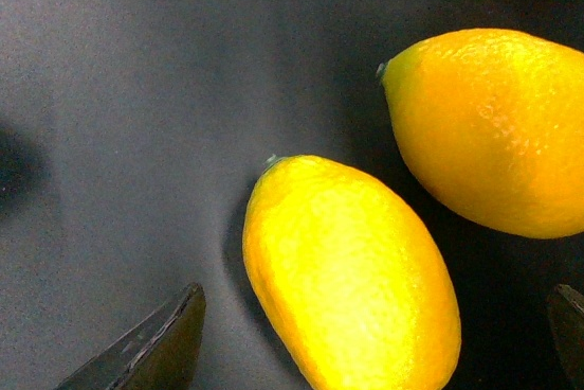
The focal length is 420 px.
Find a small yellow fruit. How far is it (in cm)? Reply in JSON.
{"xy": [346, 269], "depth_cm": 10.6}
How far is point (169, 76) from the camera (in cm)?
16.2
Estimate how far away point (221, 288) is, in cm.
15.1
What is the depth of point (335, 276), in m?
0.105
